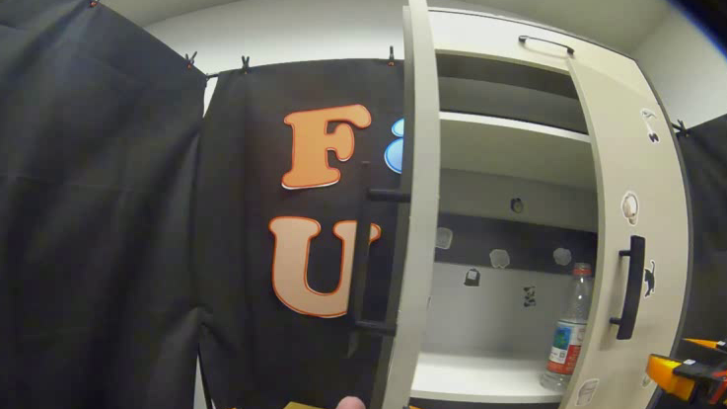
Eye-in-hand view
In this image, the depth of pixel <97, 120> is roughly 52 centimetres.
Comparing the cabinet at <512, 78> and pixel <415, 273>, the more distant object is the cabinet at <512, 78>.
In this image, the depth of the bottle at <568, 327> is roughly 37 centimetres.
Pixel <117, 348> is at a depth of 50 centimetres.
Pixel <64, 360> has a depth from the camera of 34 centimetres.
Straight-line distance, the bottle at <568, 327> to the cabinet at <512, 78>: 53 centimetres.
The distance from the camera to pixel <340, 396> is 77 centimetres.
